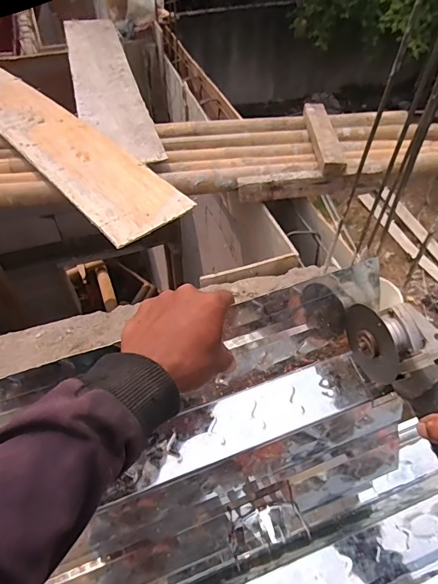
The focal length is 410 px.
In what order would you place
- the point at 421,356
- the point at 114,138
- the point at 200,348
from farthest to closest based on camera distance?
the point at 114,138
the point at 421,356
the point at 200,348

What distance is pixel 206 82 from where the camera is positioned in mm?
1594

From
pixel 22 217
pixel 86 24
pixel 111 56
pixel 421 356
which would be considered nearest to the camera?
pixel 421 356

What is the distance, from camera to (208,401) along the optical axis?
0.440m

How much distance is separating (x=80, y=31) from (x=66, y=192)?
1.126m

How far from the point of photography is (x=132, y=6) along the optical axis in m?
1.659

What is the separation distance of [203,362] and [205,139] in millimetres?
960

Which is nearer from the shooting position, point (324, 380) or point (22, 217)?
point (324, 380)

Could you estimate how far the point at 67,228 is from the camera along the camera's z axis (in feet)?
7.229

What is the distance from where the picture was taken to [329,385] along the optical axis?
446 millimetres

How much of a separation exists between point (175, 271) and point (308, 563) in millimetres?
2187

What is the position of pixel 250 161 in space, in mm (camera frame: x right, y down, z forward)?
(82, -347, 1093)

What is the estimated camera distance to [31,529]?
0.678ft

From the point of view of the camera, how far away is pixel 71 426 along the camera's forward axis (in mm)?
243

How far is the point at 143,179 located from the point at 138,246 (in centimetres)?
161.7

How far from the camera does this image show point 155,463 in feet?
1.296

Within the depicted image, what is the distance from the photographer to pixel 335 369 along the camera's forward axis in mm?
454

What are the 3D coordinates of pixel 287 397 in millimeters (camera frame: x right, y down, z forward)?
(72, 112, 436)

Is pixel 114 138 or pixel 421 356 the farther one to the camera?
pixel 114 138

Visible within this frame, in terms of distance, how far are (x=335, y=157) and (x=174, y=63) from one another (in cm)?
116.7

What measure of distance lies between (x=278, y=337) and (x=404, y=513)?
0.325 metres

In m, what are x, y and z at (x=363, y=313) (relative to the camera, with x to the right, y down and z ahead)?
(0.143, 0.021, 0.407)
